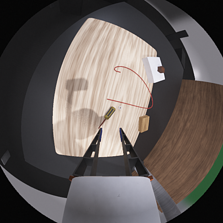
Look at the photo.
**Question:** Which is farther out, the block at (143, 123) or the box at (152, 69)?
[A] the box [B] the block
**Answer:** B

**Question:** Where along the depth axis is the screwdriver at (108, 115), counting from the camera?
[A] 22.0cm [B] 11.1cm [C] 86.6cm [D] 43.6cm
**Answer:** A

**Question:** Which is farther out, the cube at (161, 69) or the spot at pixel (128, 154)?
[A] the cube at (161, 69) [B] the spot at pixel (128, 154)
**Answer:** B

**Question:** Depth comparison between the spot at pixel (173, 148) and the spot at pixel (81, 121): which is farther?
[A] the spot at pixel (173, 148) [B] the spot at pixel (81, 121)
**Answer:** A

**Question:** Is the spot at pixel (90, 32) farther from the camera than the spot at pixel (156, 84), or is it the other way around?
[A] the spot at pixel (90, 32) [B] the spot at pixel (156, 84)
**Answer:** B

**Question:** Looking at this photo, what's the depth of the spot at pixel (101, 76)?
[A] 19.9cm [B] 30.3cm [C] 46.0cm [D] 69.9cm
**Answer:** A

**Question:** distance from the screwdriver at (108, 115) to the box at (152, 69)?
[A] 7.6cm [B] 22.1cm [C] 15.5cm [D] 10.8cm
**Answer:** B

